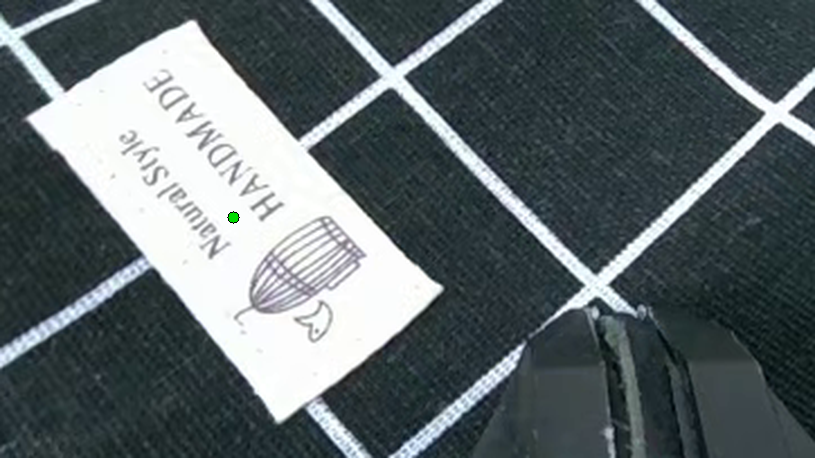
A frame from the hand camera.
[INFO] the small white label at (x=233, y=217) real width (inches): 0.9
